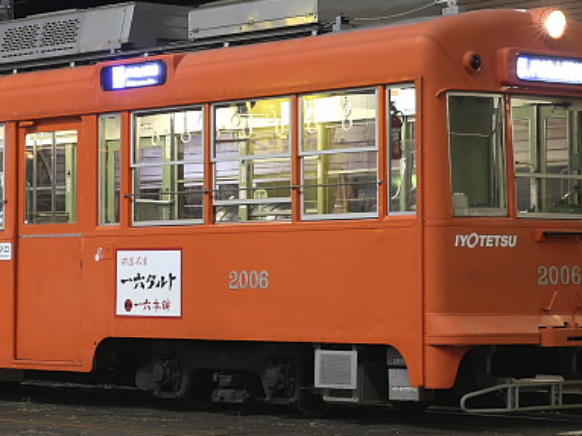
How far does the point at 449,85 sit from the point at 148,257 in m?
3.40

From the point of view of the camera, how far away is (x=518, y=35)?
1365cm

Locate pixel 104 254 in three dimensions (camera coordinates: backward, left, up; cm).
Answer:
(-1536, 169, -33)

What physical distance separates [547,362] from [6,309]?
5.29m

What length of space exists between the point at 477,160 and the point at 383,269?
3.69 ft

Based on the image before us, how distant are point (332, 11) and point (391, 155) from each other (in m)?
2.04

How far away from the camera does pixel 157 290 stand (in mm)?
14898

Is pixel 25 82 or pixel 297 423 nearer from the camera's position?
pixel 297 423

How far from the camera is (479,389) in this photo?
43.7 feet

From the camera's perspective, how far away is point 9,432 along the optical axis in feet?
42.6

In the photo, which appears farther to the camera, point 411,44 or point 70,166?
point 70,166

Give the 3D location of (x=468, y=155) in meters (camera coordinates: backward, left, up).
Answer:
(-13.25, -1.37, 0.48)

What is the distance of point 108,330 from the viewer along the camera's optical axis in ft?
50.2

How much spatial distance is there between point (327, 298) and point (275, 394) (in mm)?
1208

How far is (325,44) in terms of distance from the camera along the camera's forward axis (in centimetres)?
1385

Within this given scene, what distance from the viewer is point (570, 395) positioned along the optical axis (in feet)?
49.1

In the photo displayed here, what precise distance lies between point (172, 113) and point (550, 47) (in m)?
3.33

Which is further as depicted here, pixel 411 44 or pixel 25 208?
pixel 25 208

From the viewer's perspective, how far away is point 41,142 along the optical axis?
52.6 feet

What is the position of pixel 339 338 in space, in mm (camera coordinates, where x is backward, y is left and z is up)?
(-13511, -382, -946)

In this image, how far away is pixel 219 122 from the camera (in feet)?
47.5
